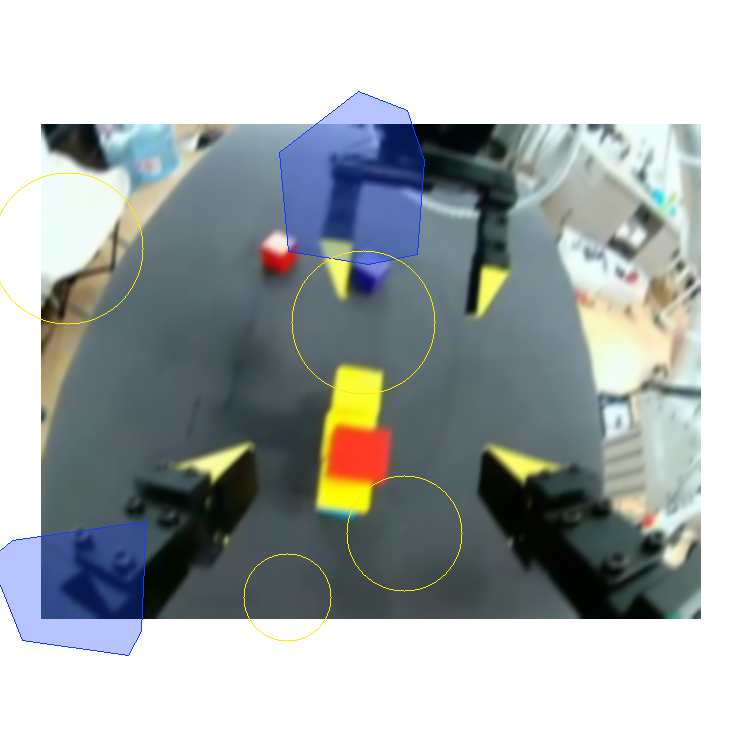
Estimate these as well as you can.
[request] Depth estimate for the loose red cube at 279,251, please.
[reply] 30.8 cm
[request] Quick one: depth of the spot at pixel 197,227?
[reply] 33.4 cm
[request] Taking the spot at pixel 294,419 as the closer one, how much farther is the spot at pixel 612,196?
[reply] 93.3 cm
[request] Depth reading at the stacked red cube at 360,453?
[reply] 16.2 cm
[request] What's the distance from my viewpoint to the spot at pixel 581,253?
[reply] 150.2 cm
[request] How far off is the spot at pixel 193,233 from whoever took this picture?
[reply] 32.9 cm
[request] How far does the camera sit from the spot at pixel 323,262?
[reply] 35.1 cm
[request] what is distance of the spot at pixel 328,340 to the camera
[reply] 31.5 cm
